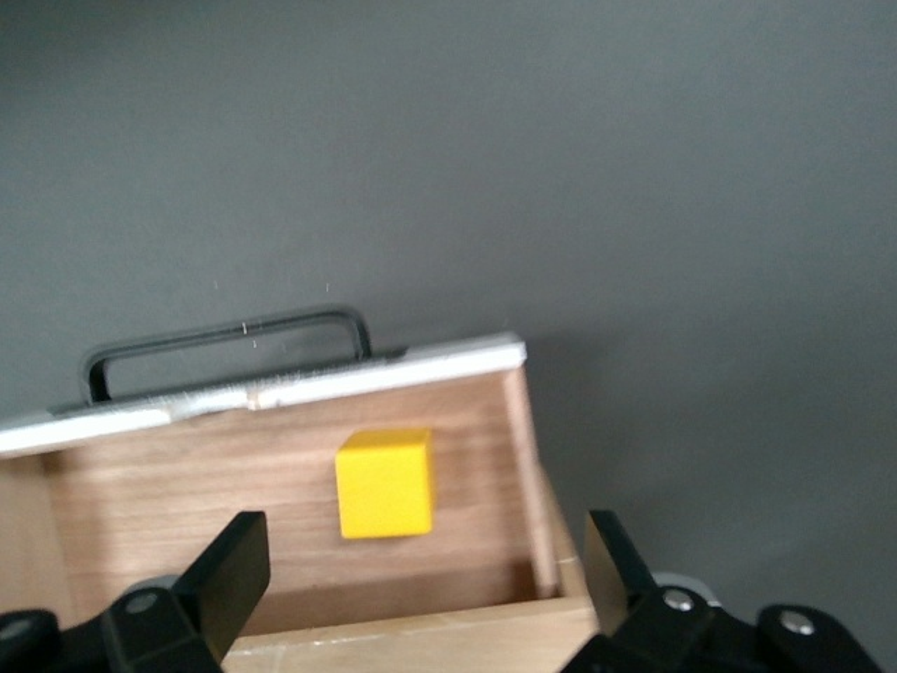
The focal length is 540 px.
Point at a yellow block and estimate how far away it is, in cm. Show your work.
Location: (386, 483)
Endpoints: (381, 429), (387, 537)
Apparent span = √((387 - 381)² + (537 - 429)²) = 108 px
Real span ≈ 6.1 cm
Distance = focal length · real span / apparent span = 540 · 6.1 / 108 = 30.5 cm
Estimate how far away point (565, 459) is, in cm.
46.6
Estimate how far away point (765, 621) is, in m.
0.10
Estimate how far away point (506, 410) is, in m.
0.34
